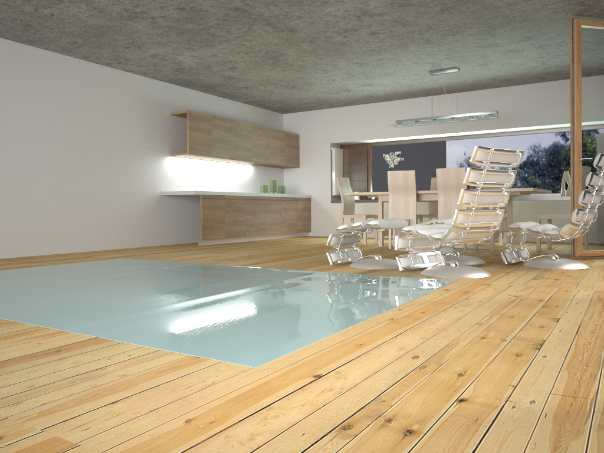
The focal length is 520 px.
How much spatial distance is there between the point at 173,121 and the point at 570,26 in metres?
5.43

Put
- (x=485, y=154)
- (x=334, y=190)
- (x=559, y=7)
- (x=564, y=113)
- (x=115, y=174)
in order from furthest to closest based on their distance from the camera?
1. (x=334, y=190)
2. (x=564, y=113)
3. (x=115, y=174)
4. (x=559, y=7)
5. (x=485, y=154)

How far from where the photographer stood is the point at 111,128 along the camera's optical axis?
277 inches

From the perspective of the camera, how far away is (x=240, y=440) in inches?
47.0

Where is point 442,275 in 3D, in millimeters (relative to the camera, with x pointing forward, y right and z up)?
(3992, 1074, -496)

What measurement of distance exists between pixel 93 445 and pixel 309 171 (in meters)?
9.18

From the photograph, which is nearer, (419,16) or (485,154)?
(485,154)

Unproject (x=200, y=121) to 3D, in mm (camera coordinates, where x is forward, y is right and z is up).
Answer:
(7957, -1549, 1355)

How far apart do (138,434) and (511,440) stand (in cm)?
86

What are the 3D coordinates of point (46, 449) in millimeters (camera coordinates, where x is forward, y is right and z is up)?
(1155, -565, -528)

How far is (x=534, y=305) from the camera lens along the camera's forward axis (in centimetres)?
281

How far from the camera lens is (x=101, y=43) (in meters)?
6.01

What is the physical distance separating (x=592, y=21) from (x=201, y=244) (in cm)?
557

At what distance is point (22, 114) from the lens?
6000 millimetres

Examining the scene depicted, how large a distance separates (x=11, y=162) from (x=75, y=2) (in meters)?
2.11

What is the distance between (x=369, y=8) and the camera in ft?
16.5

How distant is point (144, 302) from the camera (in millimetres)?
2993

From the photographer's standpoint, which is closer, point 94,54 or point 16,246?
point 16,246

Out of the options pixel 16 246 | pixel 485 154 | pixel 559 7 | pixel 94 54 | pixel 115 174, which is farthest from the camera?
pixel 115 174

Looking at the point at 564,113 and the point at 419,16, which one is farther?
the point at 564,113

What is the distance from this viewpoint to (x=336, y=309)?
2.73 m

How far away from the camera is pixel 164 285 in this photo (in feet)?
12.0

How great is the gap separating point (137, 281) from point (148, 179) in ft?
13.1
